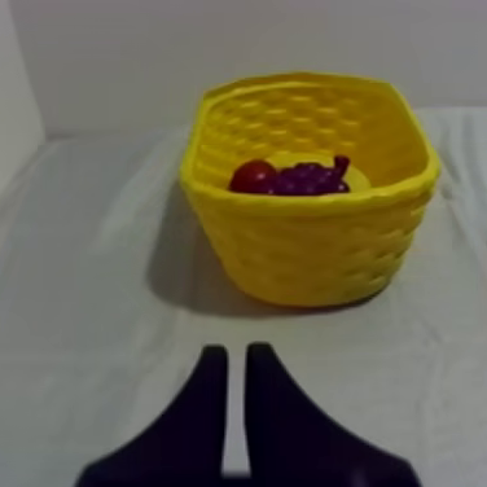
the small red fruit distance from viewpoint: 47.2 cm
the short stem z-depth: 46.5 cm
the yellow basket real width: 17.6 cm
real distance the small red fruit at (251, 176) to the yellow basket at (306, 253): 15.0 cm
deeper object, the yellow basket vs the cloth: The cloth
